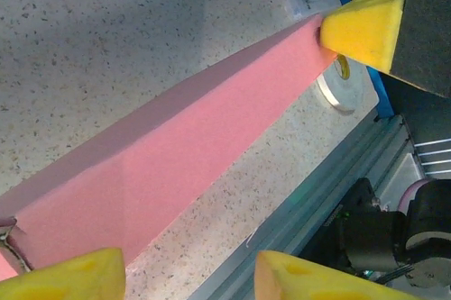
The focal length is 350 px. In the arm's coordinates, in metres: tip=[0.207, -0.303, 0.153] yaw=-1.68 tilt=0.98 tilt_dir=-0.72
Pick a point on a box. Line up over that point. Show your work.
Box: at (166, 158)
Spot straight below the gripper: (138, 263)
Gap right in the picture ≈ 0.006 m
Gap up in the picture ≈ 0.035 m
Picture right, in the arm's axes = (cos(yaw), sin(yaw)) = (cos(-1.68), sin(-1.68)) = (-0.109, -0.994)
Picture up, in the arm's axes = (-sin(yaw), cos(yaw)) = (0.994, -0.109)
Move = gap right × picture right + gap up × picture up = 0.006 × (-0.109, -0.994) + 0.035 × (0.994, -0.109) = (0.034, -0.010) m
New position = tip + move = (0.207, -0.303) + (0.034, -0.010) = (0.241, -0.313) m
Distance to move = √(0.034² + (-0.010)²) = 0.035 m
Lined up already (within 0.02 m)? 0.035 ≥ 0.02, so no
